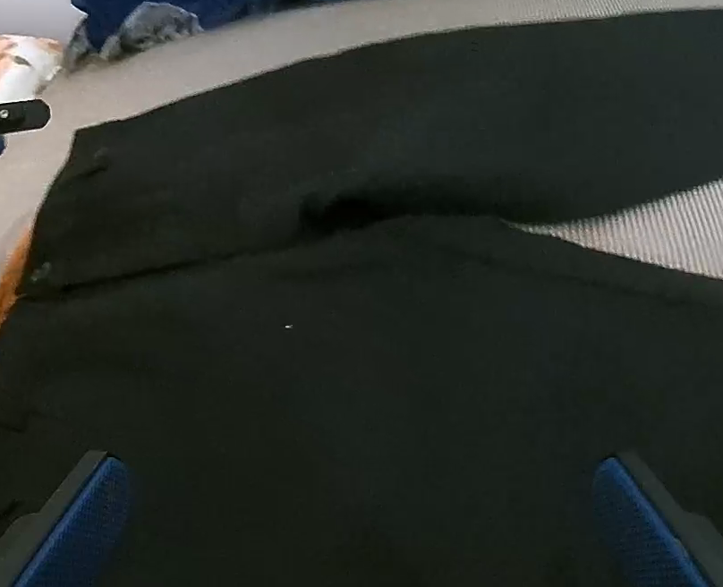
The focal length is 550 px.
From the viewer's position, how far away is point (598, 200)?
23.3 cm

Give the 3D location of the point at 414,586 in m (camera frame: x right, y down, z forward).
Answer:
(0.016, 0.089, 0.150)

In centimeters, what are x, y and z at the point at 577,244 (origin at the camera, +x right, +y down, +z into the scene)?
(9.3, -2.1, 22.4)

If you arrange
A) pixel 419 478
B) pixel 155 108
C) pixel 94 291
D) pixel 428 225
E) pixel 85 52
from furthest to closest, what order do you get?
pixel 85 52 > pixel 155 108 > pixel 94 291 > pixel 428 225 > pixel 419 478

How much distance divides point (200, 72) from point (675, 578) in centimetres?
47.9

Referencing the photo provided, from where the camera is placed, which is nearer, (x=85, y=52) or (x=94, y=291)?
(x=94, y=291)

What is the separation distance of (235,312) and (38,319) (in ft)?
0.45

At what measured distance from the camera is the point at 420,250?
0.22 metres

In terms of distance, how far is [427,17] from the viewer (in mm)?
393

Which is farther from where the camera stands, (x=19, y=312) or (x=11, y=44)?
(x=11, y=44)

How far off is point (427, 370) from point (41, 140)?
47.7cm

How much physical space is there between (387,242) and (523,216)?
0.201ft

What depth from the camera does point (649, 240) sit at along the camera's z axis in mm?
216

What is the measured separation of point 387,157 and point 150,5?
405 mm

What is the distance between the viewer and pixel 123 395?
22.4 centimetres

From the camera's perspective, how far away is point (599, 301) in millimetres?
192

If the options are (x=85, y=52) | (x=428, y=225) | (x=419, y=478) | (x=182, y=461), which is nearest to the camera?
(x=419, y=478)

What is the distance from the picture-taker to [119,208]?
0.989ft

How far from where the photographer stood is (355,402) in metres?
0.19

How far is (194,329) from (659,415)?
188mm

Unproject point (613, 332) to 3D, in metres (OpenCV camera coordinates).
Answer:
(0.091, 0.014, 0.184)

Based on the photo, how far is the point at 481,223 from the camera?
226mm

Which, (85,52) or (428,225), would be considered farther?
(85,52)
